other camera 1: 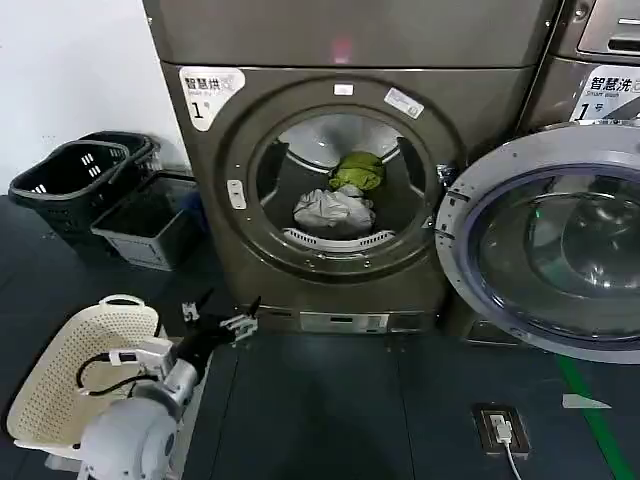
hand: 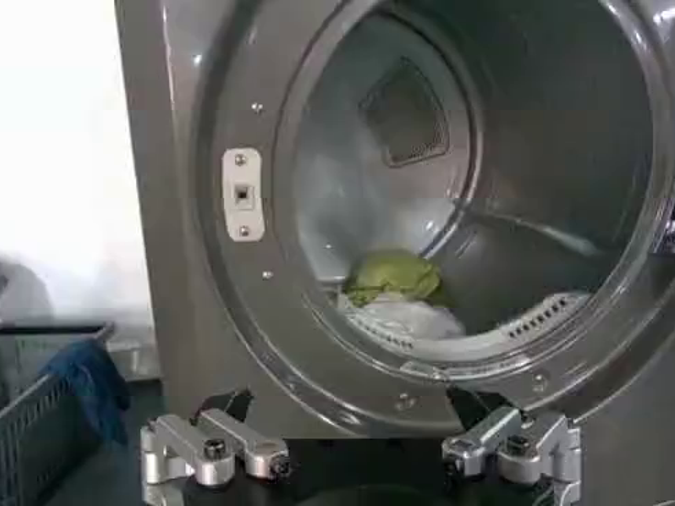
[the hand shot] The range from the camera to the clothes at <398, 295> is 11.8 cm.
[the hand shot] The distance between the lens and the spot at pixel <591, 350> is 7.0 cm.
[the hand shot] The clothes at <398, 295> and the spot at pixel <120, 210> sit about 7.3 cm from each other.
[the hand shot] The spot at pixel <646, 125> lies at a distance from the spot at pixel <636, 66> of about 0.9 cm.
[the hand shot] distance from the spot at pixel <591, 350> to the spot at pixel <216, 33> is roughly 6.7 cm
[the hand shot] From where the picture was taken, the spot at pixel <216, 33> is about 4.1 cm away.
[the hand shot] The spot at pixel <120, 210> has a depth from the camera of 11.0 cm.
